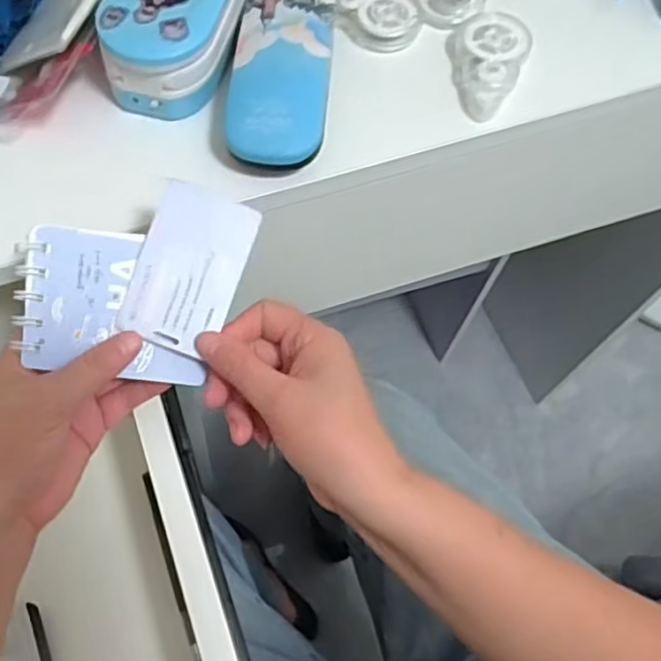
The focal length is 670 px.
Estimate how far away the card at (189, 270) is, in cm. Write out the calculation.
Opposite edges: (219, 193), (161, 347)
Real size ≈ 8.7 cm
Size in the image = √((219 - 161)² + (347 - 193)²) = 165 px
Distance from the camera = focal length × real size / size in the image = 670 × 8.7 / 165 = 35.3 cm
